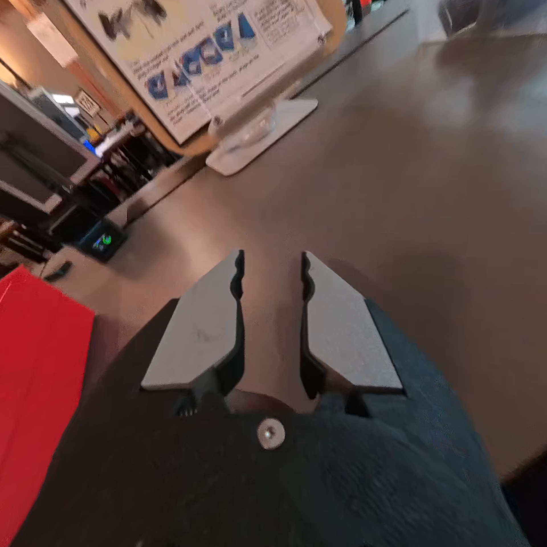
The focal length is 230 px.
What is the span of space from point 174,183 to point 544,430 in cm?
62.4

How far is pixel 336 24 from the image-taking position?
1.125ft

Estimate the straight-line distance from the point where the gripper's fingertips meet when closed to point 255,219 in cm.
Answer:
16.5

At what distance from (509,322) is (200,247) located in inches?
12.51

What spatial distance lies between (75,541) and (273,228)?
264mm

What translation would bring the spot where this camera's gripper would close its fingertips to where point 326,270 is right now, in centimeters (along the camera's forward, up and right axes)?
(-4.1, -1.4, 2.6)

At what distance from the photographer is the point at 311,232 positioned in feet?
0.810

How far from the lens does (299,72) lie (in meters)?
0.337

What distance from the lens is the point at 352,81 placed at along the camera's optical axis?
1.396 ft

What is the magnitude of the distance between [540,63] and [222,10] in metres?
0.379

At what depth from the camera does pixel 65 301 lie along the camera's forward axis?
0.304m

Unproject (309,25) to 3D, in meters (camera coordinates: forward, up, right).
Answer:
(0.332, 0.358, 0.052)

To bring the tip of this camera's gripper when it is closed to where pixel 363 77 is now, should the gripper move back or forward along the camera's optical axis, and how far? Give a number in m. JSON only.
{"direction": "forward", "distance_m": 0.261}

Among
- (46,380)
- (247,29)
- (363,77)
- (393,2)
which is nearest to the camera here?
(46,380)

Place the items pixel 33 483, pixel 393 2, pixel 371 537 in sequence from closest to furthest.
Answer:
1. pixel 371 537
2. pixel 33 483
3. pixel 393 2

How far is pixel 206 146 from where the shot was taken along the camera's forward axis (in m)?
0.332

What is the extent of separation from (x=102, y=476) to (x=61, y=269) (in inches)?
24.68

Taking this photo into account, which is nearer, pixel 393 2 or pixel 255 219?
pixel 255 219

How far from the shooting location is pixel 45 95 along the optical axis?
137.4cm

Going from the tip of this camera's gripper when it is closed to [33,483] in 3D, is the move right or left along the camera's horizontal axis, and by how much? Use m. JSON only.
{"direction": "left", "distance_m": 0.187}

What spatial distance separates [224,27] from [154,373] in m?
0.438

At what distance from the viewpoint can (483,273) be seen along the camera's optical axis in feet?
0.506

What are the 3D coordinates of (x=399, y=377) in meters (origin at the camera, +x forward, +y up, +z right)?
(0.065, -0.029, 0.036)

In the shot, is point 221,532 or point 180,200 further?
point 180,200

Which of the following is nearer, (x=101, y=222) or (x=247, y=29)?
(x=247, y=29)

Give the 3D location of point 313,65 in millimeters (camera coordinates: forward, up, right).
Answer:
(345, 313, 60)

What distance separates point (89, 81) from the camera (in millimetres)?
3453
